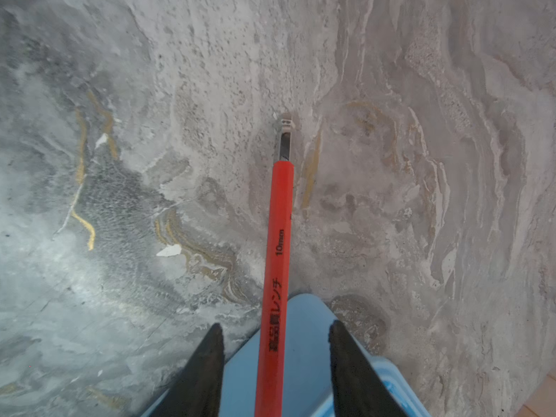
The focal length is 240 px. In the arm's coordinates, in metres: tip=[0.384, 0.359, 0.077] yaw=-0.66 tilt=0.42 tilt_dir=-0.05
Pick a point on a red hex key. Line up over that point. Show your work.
Red hex key: pixel (278, 232)
Spot straight below the gripper: (266, 328)
Error right in the picture ≈ 0.013 m
Error up in the picture ≈ 0.033 m
Picture right, in the arm's axes = (cos(yaw), sin(yaw)) = (cos(-0.66), sin(-0.66)) = (0.790, -0.613)
Picture up, in the arm's axes = (-sin(yaw), cos(yaw)) = (0.613, 0.790)
Move = error right · picture right + error up · picture up = 0.013 · (0.790, -0.613) + 0.033 · (0.613, 0.790) = (0.030, 0.018) m
Target = tip + move = (0.384, 0.359) + (0.030, 0.018) = (0.414, 0.377) m
Distance to move = √(0.030² + 0.018²) = 0.035 m
Lined up to begin with (within 0.02 m)? 0.035 ≥ 0.02, so no
